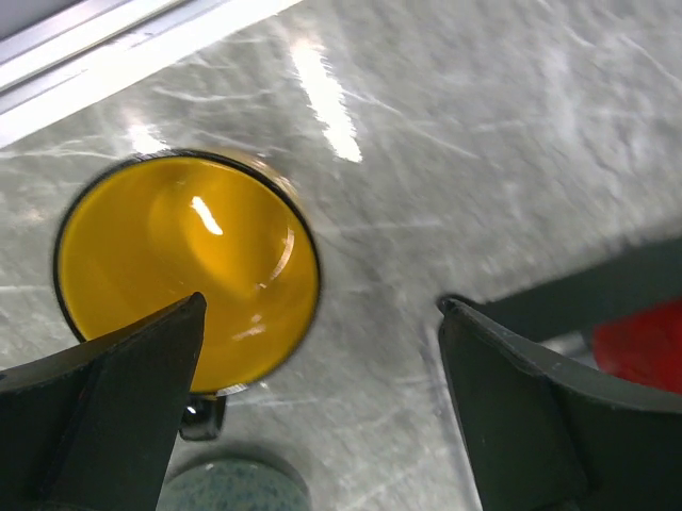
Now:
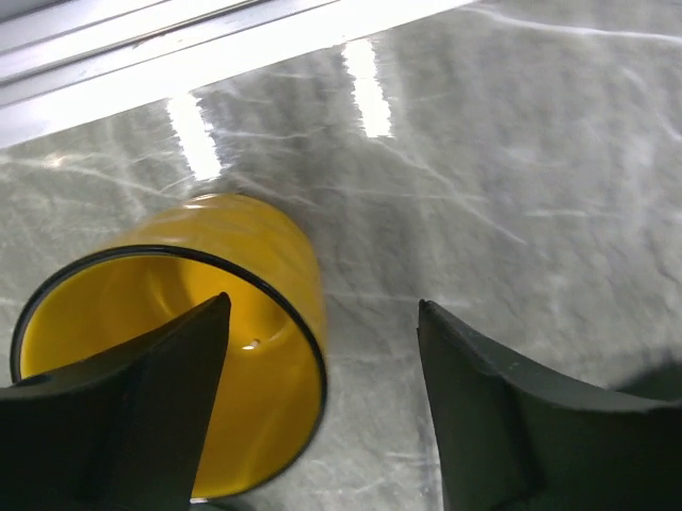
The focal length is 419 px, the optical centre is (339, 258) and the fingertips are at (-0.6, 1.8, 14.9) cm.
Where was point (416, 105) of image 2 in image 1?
[359, 49]
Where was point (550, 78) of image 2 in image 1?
[467, 9]
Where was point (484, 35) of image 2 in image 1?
out of view
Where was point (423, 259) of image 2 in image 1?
[392, 186]
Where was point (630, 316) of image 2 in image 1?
[583, 210]
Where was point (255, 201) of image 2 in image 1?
[236, 157]
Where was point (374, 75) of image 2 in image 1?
[319, 29]
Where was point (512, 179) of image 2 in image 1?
[453, 101]
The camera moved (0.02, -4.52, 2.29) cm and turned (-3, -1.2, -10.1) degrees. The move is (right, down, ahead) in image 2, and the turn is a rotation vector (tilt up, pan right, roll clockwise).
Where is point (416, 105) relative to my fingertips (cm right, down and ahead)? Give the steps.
In image 1: (359, 49)
Lens distortion: small
Corrected for the turn = (359, 49) rotated by (3, 1.2, 10.1) degrees = (408, 28)
Shift in y = 28 - 105 = -77 px
Pixels from centre = 28 - 258 = -230 px
Depth = (focal length * move down - pixels from centre * move ahead) / shift = (419 * (-4.52) - (-230) * 2.29) / (-77) = (-1893.88 - (-526.7)) / (-77) = -1367.18 / (-77) = 17.8 cm
Right of the camera = (x - centre x) * depth / focal length = (416 - 339) * 17.8 / 419 = 3.3 cm
Down from the camera = (y - centre y) * depth / focal length = (105 - 258) * 17.8 / 419 = -6.5 cm
Offset = (right, down, depth) - fingertips = (3.3, -6.5, 17.8) - (-0.6, 1.8, 14.9) = (3.9, -8.3, 2.9) cm
Would closing now pinch that exact spot? no
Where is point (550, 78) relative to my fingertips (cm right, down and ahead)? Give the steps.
In image 1: (467, 9)
Lens distortion: small
Corrected for the turn = (467, 9) rotated by (3, 1.2, 10.1) degrees = (526, 5)
Shift in y = 5 - 78 = -73 px
Pixels from centre = 5 - 258 = -253 px
Depth = (focal length * move down - pixels from centre * move ahead) / shift = (419 * (-4.52) - (-253) * 2.29) / (-73) = (-1893.88 - (-579.37)) / (-73) = -1314.51 / (-73) = 18.0 cm
Right of the camera = (x - centre x) * depth / focal length = (550 - 339) * 18.0 / 419 = 9.1 cm
Down from the camera = (y - centre y) * depth / focal length = (78 - 258) * 18.0 / 419 = -7.7 cm
Offset = (right, down, depth) - fingertips = (9.1, -7.7, 18.0) - (-0.6, 1.8, 14.9) = (9.7, -9.5, 3.1) cm
Would closing now pinch that exact spot? no
